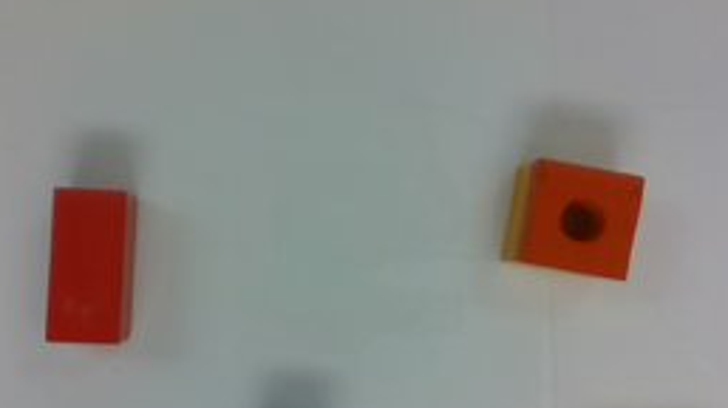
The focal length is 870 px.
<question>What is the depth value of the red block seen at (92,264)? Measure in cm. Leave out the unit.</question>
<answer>33.4</answer>
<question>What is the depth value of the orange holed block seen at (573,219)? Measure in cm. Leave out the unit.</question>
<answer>34.5</answer>
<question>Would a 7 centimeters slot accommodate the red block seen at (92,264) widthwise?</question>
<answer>yes</answer>
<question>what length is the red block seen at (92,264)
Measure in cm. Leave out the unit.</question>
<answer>5.9</answer>
